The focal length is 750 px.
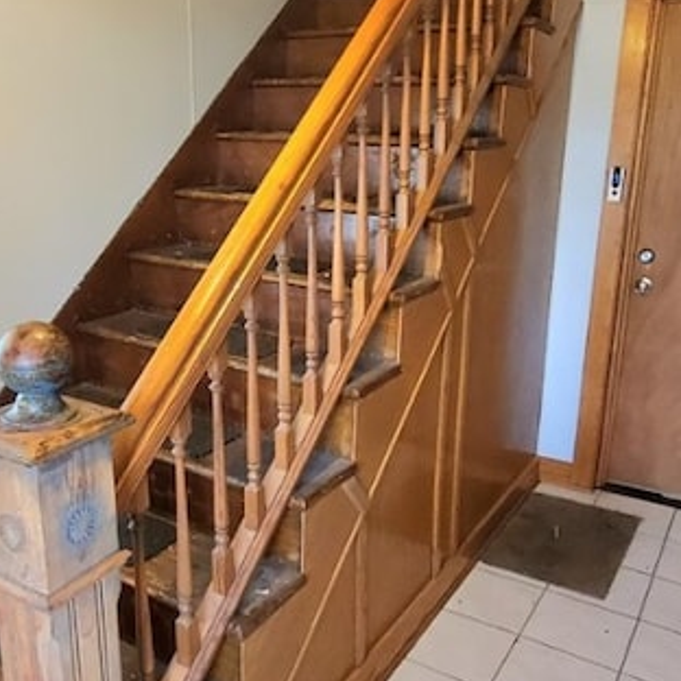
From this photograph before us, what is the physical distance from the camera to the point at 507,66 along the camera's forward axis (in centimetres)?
253

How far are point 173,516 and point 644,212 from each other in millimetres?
2163

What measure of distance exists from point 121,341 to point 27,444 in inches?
49.7

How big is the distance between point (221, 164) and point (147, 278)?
0.54 m

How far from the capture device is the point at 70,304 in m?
2.27

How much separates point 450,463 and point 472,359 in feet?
1.12

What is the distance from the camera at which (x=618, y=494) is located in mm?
3288

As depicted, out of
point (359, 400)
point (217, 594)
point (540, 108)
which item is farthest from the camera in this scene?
point (540, 108)

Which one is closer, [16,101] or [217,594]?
[217,594]

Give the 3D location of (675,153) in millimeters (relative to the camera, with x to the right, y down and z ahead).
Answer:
(1250, -705, 2926)

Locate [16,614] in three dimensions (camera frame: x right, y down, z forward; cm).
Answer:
(-49, 41, 109)

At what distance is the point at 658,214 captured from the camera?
9.83 feet

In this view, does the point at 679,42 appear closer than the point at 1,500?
No

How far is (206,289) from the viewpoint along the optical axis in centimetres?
132

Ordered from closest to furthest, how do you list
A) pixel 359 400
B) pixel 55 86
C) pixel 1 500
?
pixel 1 500
pixel 359 400
pixel 55 86

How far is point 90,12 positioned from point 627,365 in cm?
241

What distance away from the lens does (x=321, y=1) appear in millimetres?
3044

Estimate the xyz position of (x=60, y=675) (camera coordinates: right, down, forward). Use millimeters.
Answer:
(-426, 506, 1096)

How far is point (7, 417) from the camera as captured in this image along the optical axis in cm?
103

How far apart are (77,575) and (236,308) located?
53cm

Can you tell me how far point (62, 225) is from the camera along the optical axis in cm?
219

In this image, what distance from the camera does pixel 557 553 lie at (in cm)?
285

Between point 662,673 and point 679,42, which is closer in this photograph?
point 662,673
